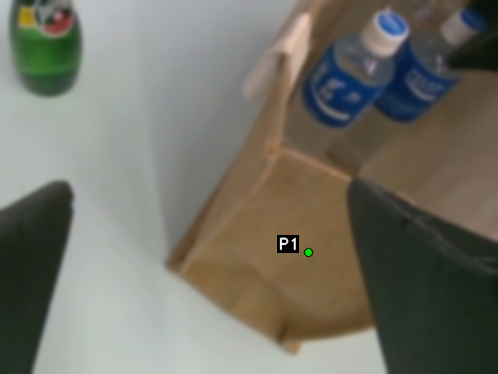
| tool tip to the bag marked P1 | 0.176 m |
